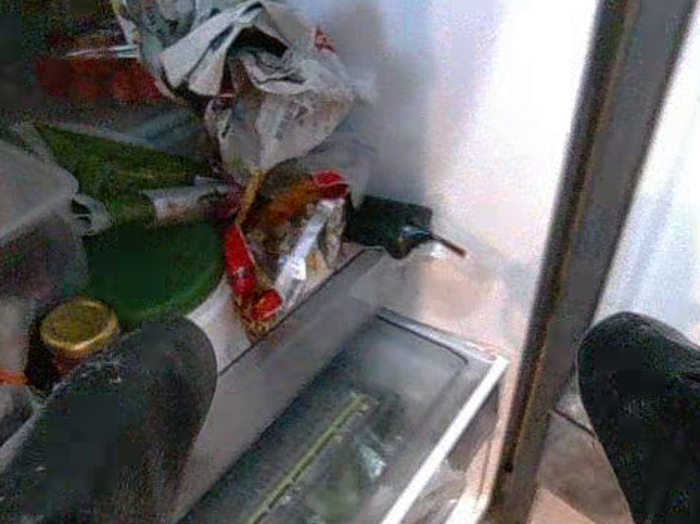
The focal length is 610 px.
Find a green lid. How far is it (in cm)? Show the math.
Position in the image: (149, 274)
Opposite edges: (90, 279), (223, 271)
Size in pixels = √((223 − 90)² + (279 − 271)²) = 133 px
Real size ≈ 7.7 cm
Distance = focal length × real size / size in pixels = 610 × 7.7 / 133 = 35.3 cm
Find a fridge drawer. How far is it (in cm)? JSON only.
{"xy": [371, 456], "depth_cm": 50.5}
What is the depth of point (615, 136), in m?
0.356
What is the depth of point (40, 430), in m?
0.064
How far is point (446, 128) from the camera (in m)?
0.426
